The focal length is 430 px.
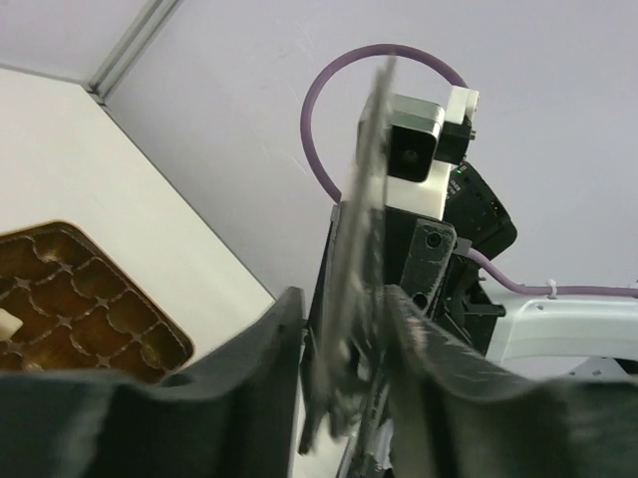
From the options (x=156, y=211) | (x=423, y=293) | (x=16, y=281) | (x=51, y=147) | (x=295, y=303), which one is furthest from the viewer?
(x=156, y=211)

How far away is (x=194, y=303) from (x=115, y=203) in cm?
17.2

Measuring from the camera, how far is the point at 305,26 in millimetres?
714

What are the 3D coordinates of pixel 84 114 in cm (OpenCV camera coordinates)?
(-36.1, -19.3, 68.7)

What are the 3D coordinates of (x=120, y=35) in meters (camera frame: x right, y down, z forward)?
(-0.341, -0.352, 0.762)

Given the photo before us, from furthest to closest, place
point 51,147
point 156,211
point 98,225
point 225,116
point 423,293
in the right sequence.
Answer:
point 225,116
point 156,211
point 51,147
point 98,225
point 423,293

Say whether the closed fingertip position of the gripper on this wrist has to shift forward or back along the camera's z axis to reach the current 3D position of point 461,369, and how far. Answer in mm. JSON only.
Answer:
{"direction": "back", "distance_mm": 73}

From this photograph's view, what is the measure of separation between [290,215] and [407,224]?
555 millimetres

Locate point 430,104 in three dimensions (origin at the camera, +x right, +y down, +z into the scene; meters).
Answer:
(0.059, -0.072, 0.225)

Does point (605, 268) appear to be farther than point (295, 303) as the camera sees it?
Yes

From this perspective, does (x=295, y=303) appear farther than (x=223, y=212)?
No

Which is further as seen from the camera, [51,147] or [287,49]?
[287,49]

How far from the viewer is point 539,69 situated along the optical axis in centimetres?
63.5

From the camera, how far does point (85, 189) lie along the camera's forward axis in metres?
0.564

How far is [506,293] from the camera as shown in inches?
13.98

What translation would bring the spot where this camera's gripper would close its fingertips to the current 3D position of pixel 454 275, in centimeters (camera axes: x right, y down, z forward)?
(9.4, 0.8, 17.2)

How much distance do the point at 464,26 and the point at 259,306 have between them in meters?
0.538

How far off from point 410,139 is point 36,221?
427 mm

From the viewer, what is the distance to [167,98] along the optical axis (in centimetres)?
79.8

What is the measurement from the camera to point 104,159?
2.099 ft

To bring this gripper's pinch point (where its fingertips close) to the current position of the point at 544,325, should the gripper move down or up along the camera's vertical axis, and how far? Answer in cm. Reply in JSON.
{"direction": "down", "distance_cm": 5.2}

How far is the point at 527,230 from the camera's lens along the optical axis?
68.2cm

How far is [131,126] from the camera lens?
826mm

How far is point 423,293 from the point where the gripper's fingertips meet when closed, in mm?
89

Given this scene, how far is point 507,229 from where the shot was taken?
308 mm

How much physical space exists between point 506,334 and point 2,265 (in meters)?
0.408

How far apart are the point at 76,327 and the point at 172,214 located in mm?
330
